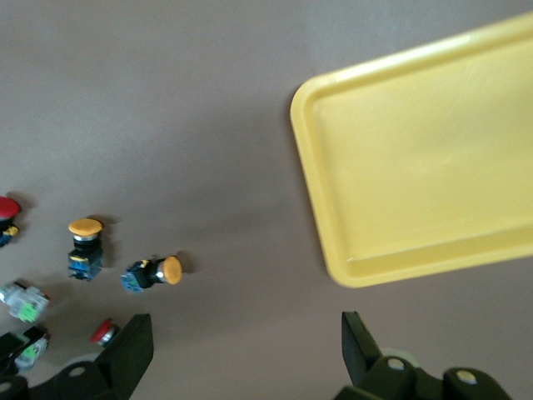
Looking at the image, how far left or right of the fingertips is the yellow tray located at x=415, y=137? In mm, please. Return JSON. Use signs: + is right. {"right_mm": 185}
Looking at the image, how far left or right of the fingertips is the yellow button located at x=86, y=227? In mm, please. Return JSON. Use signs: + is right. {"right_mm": -227}
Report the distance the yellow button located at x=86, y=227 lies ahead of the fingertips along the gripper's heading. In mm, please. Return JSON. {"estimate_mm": 263}
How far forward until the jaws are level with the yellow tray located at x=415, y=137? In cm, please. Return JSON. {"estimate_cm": 22.4}
